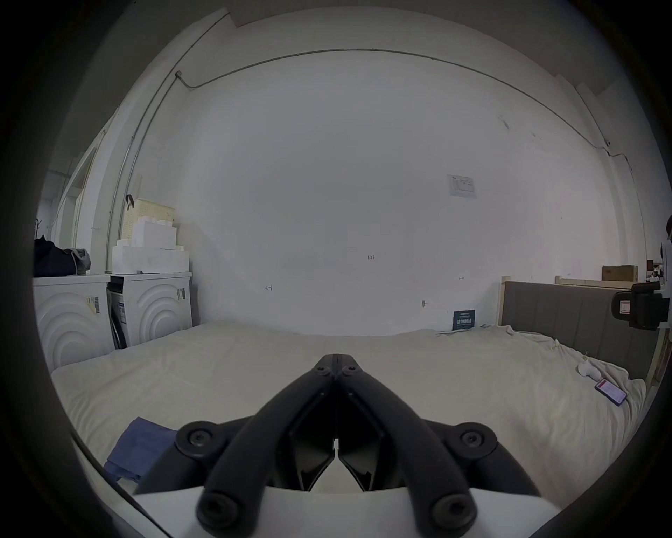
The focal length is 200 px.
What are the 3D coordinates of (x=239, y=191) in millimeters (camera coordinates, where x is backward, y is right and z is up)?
(-1251, -703, 567)

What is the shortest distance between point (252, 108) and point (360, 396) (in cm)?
202.6

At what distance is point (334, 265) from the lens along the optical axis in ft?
3.920

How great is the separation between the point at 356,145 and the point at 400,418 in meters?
1.450

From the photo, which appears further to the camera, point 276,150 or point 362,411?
point 276,150

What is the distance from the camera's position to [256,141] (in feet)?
4.081

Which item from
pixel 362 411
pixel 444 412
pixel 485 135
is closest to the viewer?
pixel 362 411

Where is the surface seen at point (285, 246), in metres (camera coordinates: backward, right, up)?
(-1.221, -0.326, 0.144)

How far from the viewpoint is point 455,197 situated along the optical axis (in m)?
1.129

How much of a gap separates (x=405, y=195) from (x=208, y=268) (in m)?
1.462

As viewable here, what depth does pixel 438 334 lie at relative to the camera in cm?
102.2

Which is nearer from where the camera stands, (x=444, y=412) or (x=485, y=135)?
(x=444, y=412)

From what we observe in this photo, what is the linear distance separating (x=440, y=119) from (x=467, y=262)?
44.46 inches

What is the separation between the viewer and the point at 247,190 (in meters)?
1.246

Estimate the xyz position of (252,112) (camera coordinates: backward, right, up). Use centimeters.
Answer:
(-125.1, -71.7, 134.1)

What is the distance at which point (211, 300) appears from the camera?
4.159 feet

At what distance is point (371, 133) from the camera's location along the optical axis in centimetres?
117.5

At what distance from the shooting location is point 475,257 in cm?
111.7

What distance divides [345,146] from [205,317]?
5.267 ft

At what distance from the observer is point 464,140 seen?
1.107m

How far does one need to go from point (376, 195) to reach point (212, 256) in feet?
4.000

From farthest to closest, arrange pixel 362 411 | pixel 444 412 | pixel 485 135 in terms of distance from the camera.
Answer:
pixel 485 135 → pixel 444 412 → pixel 362 411

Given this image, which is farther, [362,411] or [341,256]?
[341,256]
